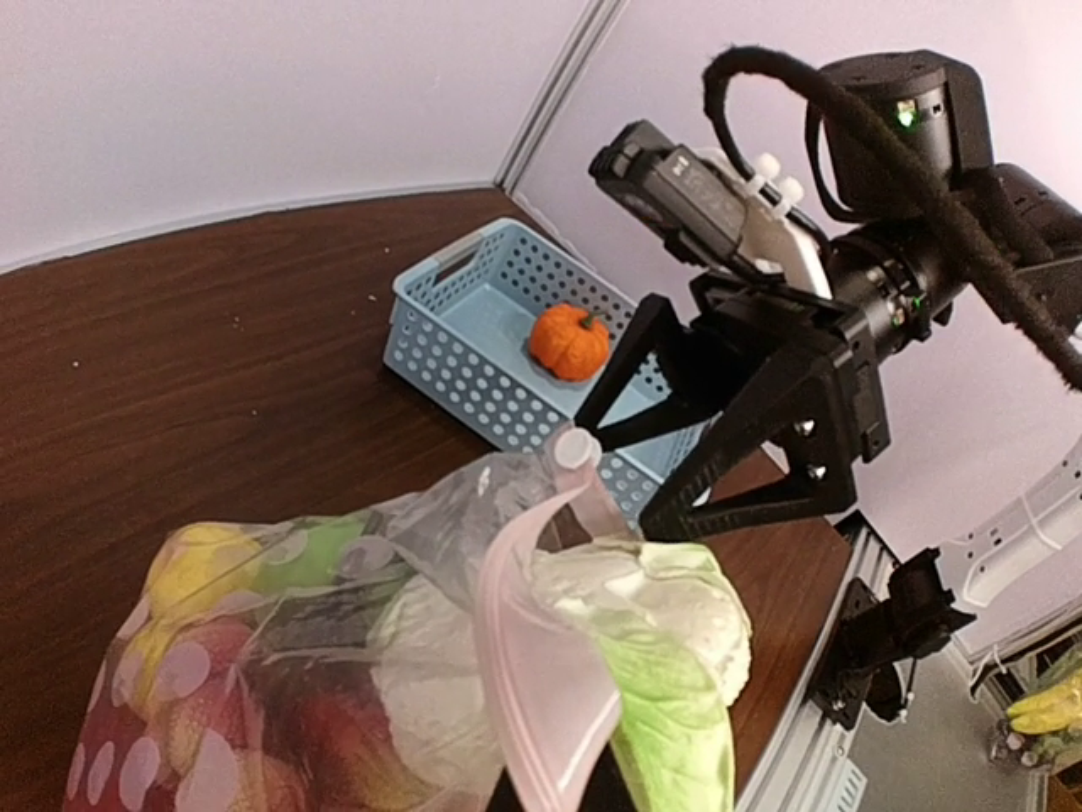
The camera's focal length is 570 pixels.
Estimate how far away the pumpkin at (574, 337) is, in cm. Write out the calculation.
Actual size: about 7.3 cm
Opposite edges: (545, 367), (596, 316)
Apparent size = sqrt((596 - 545)^2 + (367 - 316)^2) = 72 px
Distance = focal length * actual size / apparent size = 570 * 7.3 / 72 = 57.8 cm
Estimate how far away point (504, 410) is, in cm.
44.1
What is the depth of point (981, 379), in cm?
54.0
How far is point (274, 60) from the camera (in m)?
0.416
